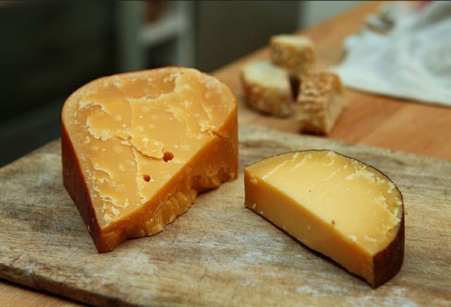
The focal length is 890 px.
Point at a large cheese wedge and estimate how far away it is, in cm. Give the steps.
Pixel: (146, 148)
Opposite edges: (76, 204), (225, 85)
Size in pixels = sqrt((225 - 76)^2 + (204 - 85)^2) = 191 px
Actual size ≈ 13.5 cm
Depth = focal length * actual size / size in pixels = 890 * 13.5 / 191 = 62.9 cm
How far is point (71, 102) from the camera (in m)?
0.641
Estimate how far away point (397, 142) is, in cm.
75.2
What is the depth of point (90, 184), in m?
0.595
